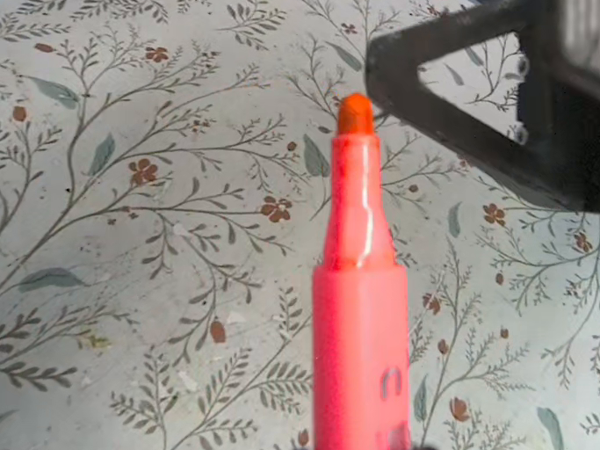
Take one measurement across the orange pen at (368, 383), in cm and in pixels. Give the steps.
Physical size ~ 1.4 cm
Edges: (314, 383), (408, 383)
Apparent size = 408 - 314 = 94 px
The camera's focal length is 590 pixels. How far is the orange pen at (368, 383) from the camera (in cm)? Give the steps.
Distance from the camera = focal length * physical size / apparent size = 590 * 1.4 / 94 = 8.8 cm
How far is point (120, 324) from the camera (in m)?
0.267
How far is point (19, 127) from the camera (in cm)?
30.6
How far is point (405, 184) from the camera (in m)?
0.401
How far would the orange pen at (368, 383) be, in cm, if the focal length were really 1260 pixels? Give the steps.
Distance from the camera = focal length * physical size / apparent size = 1260 * 1.4 / 94 = 18.8 cm
